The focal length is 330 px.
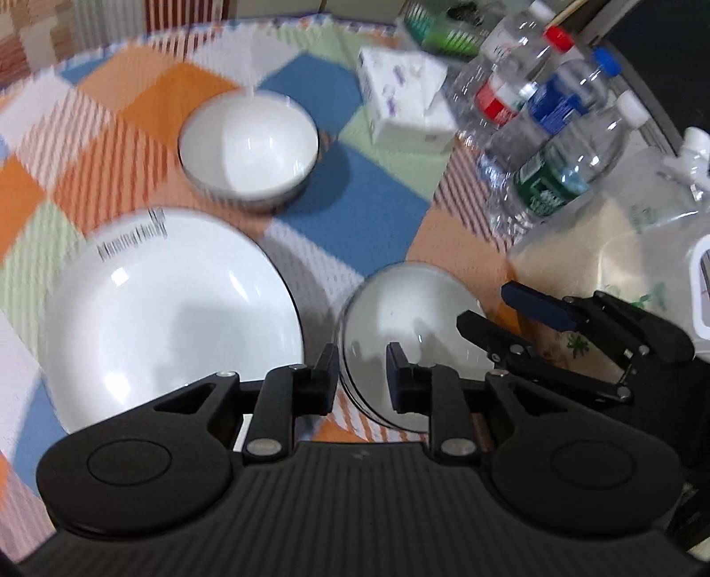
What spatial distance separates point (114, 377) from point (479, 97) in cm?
47.3

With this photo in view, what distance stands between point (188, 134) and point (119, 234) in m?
0.100

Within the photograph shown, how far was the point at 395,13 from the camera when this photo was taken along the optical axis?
1018mm

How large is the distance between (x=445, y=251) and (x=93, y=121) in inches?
17.03

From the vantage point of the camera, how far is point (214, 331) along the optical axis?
23.3cm

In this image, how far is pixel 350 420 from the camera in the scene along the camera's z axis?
0.842 feet

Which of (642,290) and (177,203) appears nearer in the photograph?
(642,290)

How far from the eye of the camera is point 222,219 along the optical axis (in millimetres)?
277

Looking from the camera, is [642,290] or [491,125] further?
[491,125]

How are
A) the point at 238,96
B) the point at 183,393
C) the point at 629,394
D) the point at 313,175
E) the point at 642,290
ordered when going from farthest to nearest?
the point at 313,175, the point at 238,96, the point at 642,290, the point at 629,394, the point at 183,393

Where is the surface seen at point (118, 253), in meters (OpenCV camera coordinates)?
(-0.185, -0.018, 0.207)

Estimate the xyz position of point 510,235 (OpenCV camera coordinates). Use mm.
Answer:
(176, -48, 358)

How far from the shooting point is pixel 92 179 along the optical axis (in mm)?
244

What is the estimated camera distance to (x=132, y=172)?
0.261 metres

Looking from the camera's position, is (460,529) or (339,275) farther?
(339,275)

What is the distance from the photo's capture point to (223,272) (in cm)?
23.7

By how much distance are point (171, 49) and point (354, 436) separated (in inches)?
20.15

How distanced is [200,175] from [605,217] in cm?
35.8

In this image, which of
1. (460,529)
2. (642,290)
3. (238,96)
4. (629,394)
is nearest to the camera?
(460,529)

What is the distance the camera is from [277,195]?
246mm

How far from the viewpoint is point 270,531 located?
0.125 ft

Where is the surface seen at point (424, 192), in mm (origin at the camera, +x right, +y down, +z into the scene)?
(72, -93, 353)

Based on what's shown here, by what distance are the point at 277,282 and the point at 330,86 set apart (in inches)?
10.92
